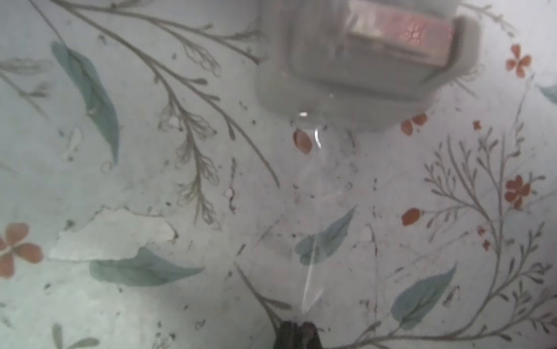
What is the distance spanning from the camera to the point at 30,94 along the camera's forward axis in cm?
8.7

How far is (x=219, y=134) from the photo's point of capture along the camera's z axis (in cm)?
9.4

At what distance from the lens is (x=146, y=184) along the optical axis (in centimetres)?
9.1

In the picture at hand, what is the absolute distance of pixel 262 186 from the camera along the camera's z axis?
96mm

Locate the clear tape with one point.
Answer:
(312, 233)

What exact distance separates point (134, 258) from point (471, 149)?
12.7 cm

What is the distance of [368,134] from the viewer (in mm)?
101

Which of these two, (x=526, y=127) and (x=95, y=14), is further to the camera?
(x=526, y=127)

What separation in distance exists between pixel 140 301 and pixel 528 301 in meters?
0.153

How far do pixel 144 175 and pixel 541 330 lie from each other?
17.0cm

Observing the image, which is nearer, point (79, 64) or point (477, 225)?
point (79, 64)

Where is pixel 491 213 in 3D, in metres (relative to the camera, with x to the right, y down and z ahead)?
(0.088, 0.015, 0.109)

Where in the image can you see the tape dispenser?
(369, 18)

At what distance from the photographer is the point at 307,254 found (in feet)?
0.324

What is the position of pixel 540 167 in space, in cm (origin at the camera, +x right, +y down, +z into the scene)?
(11.2, -0.3, 11.2)

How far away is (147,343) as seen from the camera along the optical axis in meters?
0.092

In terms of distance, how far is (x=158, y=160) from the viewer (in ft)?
0.301

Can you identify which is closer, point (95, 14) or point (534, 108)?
point (95, 14)

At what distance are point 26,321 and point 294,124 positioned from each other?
0.097m
